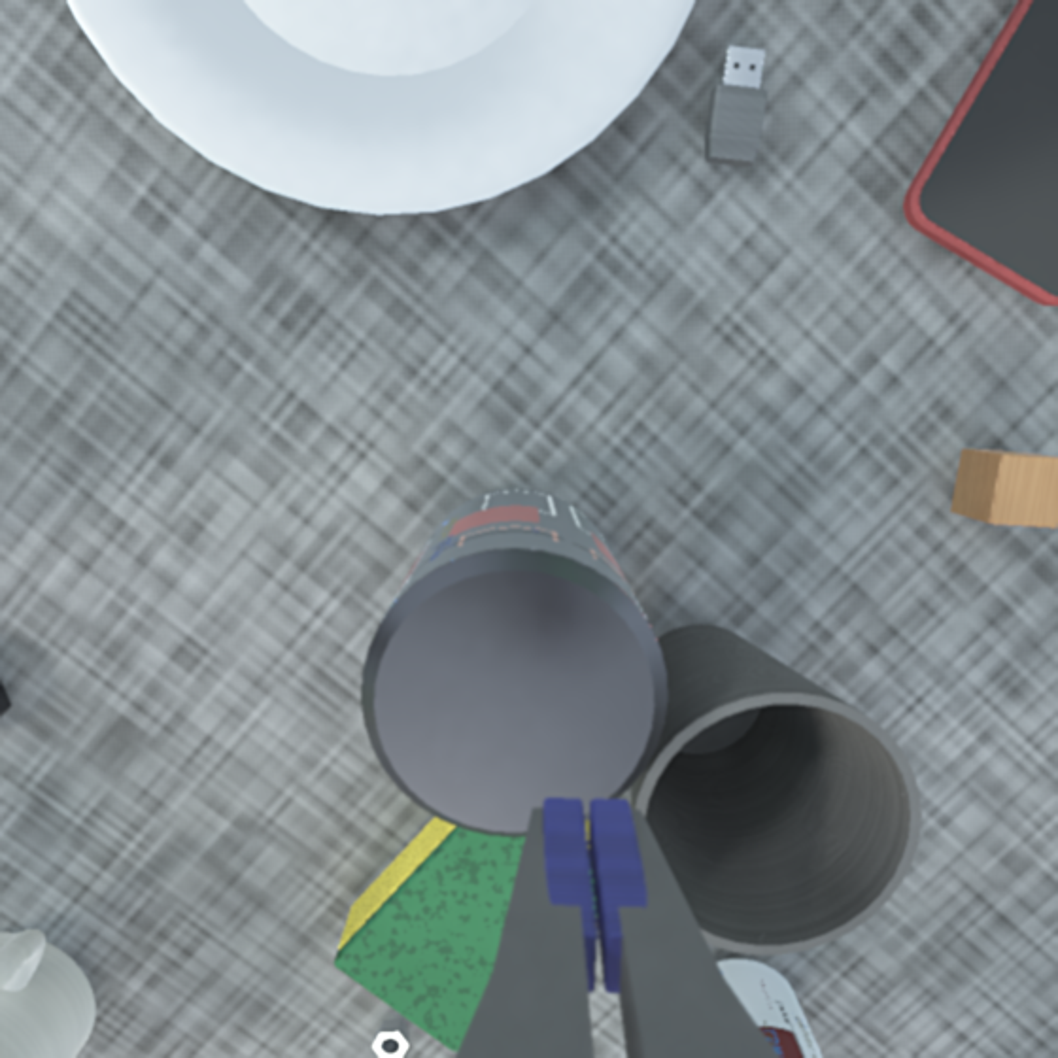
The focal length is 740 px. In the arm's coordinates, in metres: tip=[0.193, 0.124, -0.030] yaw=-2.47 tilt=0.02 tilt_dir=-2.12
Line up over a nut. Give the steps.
Nut: pixel (388, 1045)
Going straight down, the gripper lands at: (567, 705)
Error right in the image ~ -0.065 m
Error up in the image ~ -0.205 m
Image right, in the arm's axes = (cos(yaw), sin(yaw)) = (cos(-2.47), sin(-2.47)) = (-0.783, -0.622)
Image up, in the arm's axes = (-sin(yaw), cos(yaw)) = (0.622, -0.783)
Move = error right * image right + error up * image up = -0.065 * (-0.783, -0.622) + (-0.205) * (0.622, -0.783) = (-0.077, 0.201) m
New position = tip + move = (0.193, 0.124) + (-0.077, 0.201) = (0.116, 0.325) m
Distance to move = sqrt((-0.077)**2 + 0.201**2) = 0.215 m
Already lined up (within 0.02 m)? 0.215 >= 0.02, so no
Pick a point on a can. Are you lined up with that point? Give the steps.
Can: pixel (512, 667)
Going straight down, the gripper lands at: (567, 705)
Error right in the image ~ -0.013 m
Error up in the image ~ 0.009 m
Image right, in the arm's axes = (cos(yaw), sin(yaw)) = (cos(-2.47), sin(-2.47)) = (-0.783, -0.622)
Image up, in the arm's axes = (-sin(yaw), cos(yaw)) = (0.622, -0.783)
Move = error right * image right + error up * image up = -0.013 * (-0.783, -0.622) + 0.009 * (0.622, -0.783) = (0.016, 0.001) m
New position = tip + move = (0.193, 0.124) + (0.016, 0.001) = (0.209, 0.125) m
Distance to move = sqrt(0.016**2 + 0.001**2) = 0.016 m
Lined up (within 0.02 m)? 0.016 < 0.02, so yes
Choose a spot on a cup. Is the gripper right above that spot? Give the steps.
Cup: pixel (773, 798)
Going straight down, the gripper lands at: (567, 705)
Error right in the image ~ 0.078 m
Error up in the image ~ -0.066 m
Image right, in the arm's axes = (cos(yaw), sin(yaw)) = (cos(-2.47), sin(-2.47)) = (-0.783, -0.622)
Image up, in the arm's axes = (-sin(yaw), cos(yaw)) = (0.622, -0.783)
Move = error right * image right + error up * image up = 0.078 * (-0.783, -0.622) + (-0.066) * (0.622, -0.783) = (-0.102, 0.003) m
New position = tip + move = (0.193, 0.124) + (-0.102, 0.003) = (0.091, 0.127) m
Distance to move = sqrt((-0.102)**2 + 0.003**2) = 0.102 m
Lined up (within 0.02 m)? 0.102 >= 0.02, so no
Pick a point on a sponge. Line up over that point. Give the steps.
Sponge: pixel (433, 926)
Going straight down, the gripper lands at: (567, 705)
Error right in the image ~ -0.041 m
Error up in the image ~ -0.123 m
Image right, in the arm's axes = (cos(yaw), sin(yaw)) = (cos(-2.47), sin(-2.47)) = (-0.783, -0.622)
Image up, in the arm's axes = (-sin(yaw), cos(yaw)) = (0.622, -0.783)
Move = error right * image right + error up * image up = -0.041 * (-0.783, -0.622) + (-0.123) * (0.622, -0.783) = (-0.044, 0.122) m
New position = tip + move = (0.193, 0.124) + (-0.044, 0.122) = (0.149, 0.246) m
Distance to move = sqrt((-0.044)**2 + 0.122**2) = 0.130 m
Already lined up (within 0.02 m)? 0.130 >= 0.02, so no
